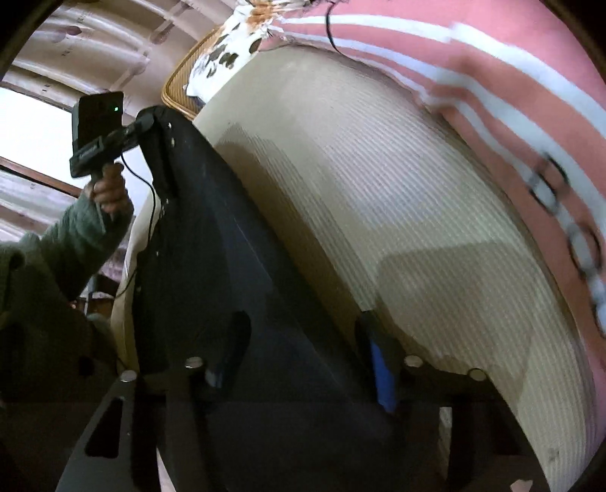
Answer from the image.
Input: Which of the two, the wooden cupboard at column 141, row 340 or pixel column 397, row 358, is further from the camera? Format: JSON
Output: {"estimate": null}
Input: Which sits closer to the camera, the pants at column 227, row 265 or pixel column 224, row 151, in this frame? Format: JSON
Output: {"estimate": "pants at column 227, row 265"}
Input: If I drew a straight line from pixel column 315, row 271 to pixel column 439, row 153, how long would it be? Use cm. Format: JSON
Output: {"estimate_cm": 10}
